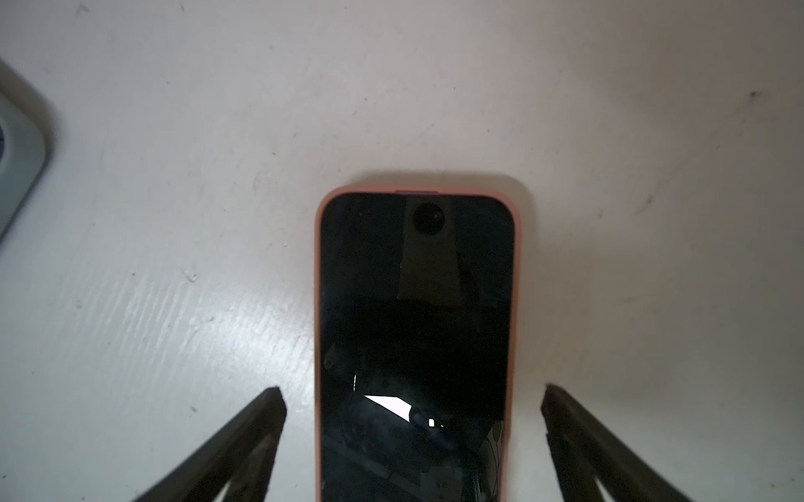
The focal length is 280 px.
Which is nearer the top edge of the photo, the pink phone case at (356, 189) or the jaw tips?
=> the pink phone case at (356, 189)
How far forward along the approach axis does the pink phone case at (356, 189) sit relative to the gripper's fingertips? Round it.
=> 4 centimetres
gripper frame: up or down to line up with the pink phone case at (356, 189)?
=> up
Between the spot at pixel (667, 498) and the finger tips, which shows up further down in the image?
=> the spot at pixel (667, 498)
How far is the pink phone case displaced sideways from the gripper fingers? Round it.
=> 2 centimetres to the left
